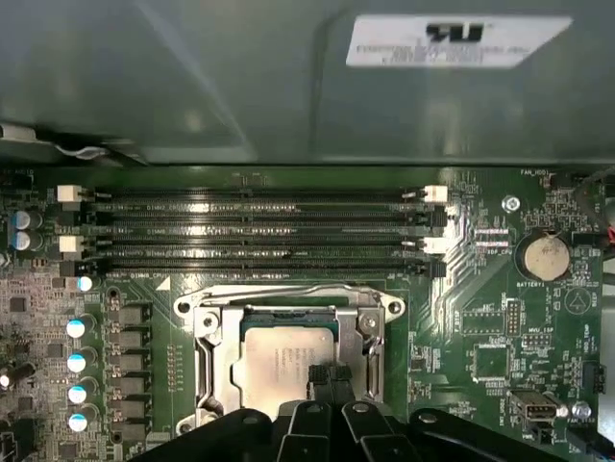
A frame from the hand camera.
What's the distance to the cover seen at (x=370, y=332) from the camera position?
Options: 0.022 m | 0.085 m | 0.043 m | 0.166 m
0.166 m

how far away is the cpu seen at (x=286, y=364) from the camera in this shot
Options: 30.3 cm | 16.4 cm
16.4 cm

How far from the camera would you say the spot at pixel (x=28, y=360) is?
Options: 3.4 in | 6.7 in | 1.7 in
6.7 in

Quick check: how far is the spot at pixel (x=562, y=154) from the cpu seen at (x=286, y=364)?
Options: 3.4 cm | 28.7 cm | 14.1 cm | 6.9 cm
14.1 cm

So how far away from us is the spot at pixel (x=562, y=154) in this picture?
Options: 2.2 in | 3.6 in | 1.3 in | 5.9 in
5.9 in

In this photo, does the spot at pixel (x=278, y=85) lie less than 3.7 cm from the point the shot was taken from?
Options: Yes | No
No

